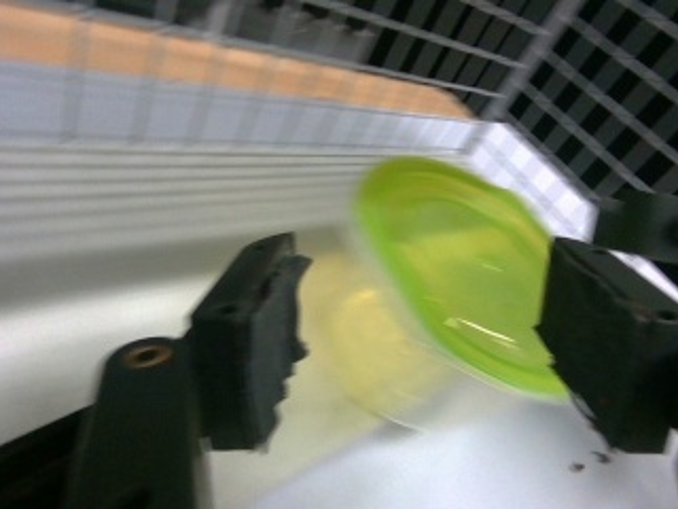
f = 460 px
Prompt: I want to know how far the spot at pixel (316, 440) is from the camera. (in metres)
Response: around 0.153 metres

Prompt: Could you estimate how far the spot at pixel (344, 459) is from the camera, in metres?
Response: around 0.168 metres

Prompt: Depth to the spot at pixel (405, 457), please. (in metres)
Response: around 0.179 metres

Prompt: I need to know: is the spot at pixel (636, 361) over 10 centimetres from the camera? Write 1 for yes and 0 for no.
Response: 0

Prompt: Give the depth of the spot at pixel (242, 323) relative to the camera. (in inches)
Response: around 2.9 inches

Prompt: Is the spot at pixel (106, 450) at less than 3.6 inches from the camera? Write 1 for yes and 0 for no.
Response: 1

